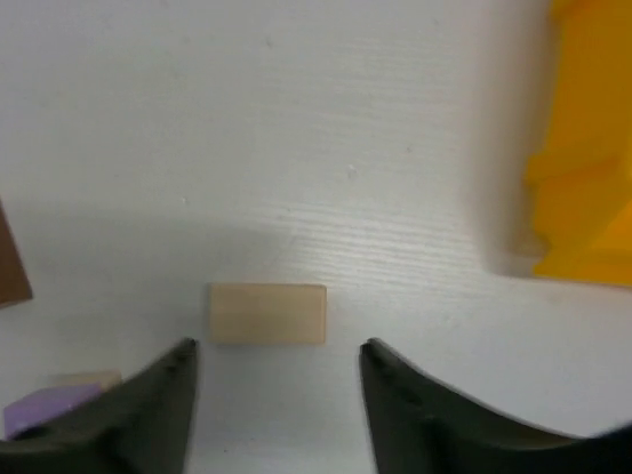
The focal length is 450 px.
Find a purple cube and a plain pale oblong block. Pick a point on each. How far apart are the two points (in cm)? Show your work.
Purple cube: pixel (41, 406), depth ≈ 18.3 cm
Plain pale oblong block: pixel (249, 313), depth ≈ 22.3 cm
Difference across the image ≈ 8.9 cm
Depth difference = 22.3 − 18.3 = 4.0 cm
Total distance = √(difference across the image² + depth difference²) = √(8.9² + 4.0²) = 9.8 cm
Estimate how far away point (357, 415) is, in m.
0.242
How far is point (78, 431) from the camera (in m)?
0.076
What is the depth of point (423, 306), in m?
0.240
